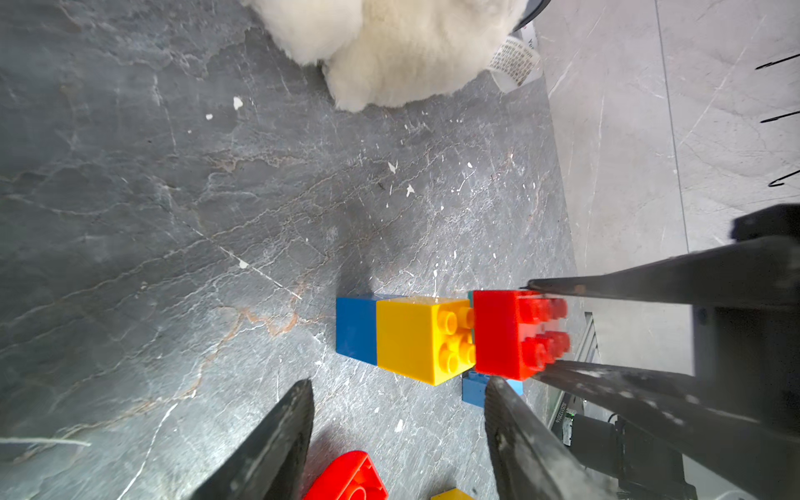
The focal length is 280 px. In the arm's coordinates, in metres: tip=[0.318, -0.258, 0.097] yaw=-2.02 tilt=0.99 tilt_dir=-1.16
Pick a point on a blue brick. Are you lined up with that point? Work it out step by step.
Blue brick: at (356, 329)
Spot straight below the gripper: (291, 362)
Offset right in the picture ≈ 0.028 m
Offset up in the picture ≈ 0.016 m
Picture right, in the arm's axes = (cos(yaw), sin(yaw)) = (cos(-2.02), sin(-2.02)) = (-0.434, -0.901)
Picture up, in the arm's axes = (-sin(yaw), cos(yaw)) = (0.901, -0.434)
Move = offset right × picture right + offset up × picture up = 0.028 × (-0.434, -0.901) + 0.016 × (0.901, -0.434) = (0.002, -0.032) m
New position = tip + move = (0.318, -0.258) + (0.002, -0.032) = (0.320, -0.290) m
Length of the move = √(0.002² + (-0.032)²) = 0.032 m
Lined up (within 0.02 m)? 0.032 ≥ 0.02, so no
